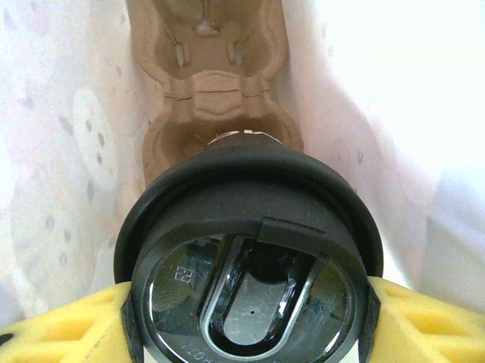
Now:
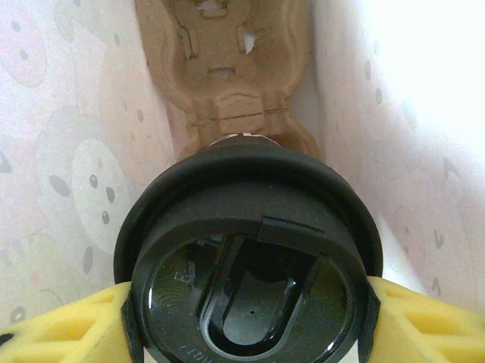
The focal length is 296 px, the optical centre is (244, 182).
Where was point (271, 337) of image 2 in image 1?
moved
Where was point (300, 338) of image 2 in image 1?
moved
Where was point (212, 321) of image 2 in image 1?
moved
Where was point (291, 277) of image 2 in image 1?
moved
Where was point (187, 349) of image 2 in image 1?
moved
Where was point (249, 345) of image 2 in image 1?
moved
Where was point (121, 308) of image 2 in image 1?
on the gripper
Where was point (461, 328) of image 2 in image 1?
on the gripper
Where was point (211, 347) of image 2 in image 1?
moved
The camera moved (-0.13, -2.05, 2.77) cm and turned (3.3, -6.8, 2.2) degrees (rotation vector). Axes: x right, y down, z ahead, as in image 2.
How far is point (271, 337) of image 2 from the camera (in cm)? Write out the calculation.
Same point in image 1: it moved, so can't triangulate
Depth ≈ 8.6 cm
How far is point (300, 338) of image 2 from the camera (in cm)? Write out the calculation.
Same point in image 1: it moved, so can't triangulate
Depth ≈ 8.5 cm
